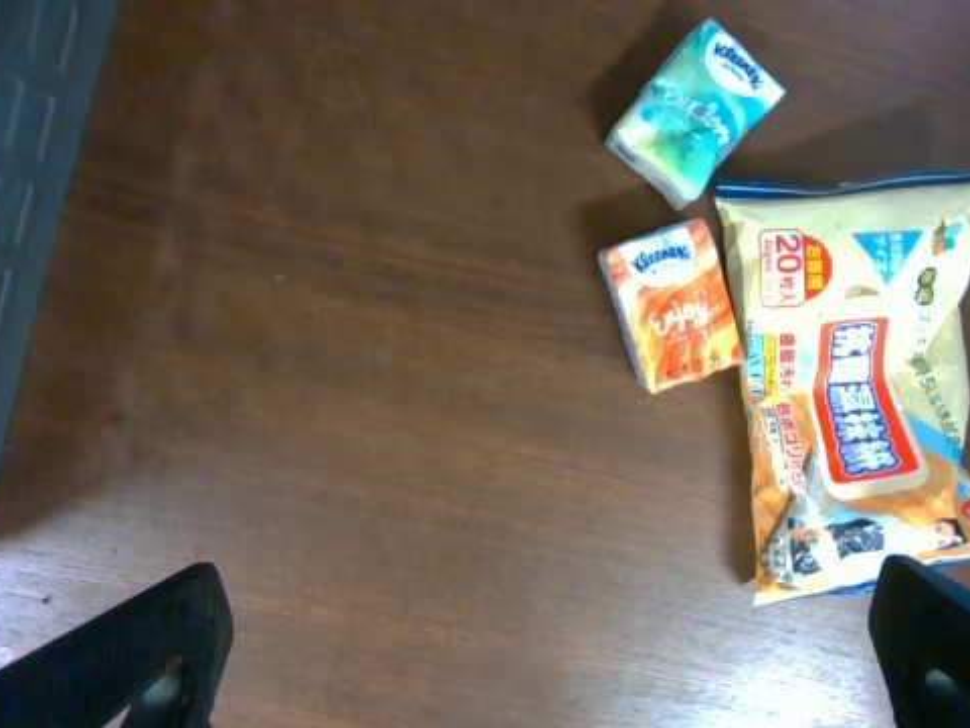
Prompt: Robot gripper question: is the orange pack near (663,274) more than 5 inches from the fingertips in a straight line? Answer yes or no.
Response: Yes

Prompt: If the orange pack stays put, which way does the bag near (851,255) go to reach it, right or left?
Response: Left

